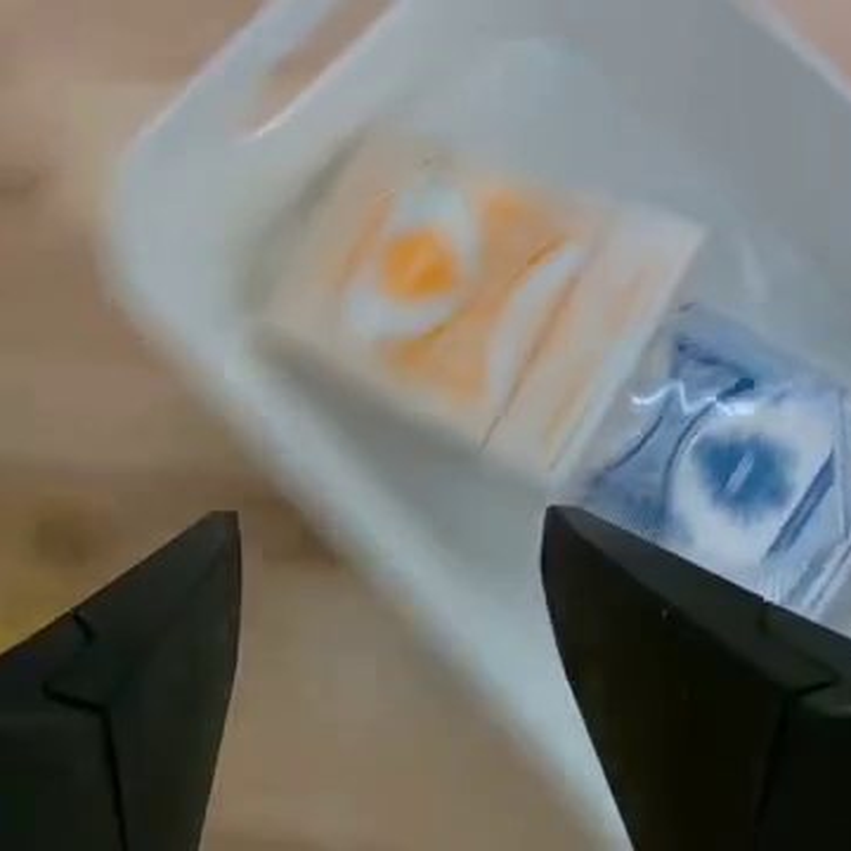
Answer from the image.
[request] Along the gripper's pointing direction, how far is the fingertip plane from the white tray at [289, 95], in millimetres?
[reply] Along the tool axis, the white tray at [289, 95] sits beyond the tool tip by 92 millimetres.
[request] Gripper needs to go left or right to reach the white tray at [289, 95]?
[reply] To grasp the white tray at [289, 95], the jaws have to slide left.
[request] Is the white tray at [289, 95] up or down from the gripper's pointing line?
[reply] In the gripper's frame, pointing straight at the white tray at [289, 95] requires the gripper to move up.
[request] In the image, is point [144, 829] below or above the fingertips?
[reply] In the image, point [144, 829] is below the fingertips.
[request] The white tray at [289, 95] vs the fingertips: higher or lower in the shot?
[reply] The white tray at [289, 95] is higher in the shot.
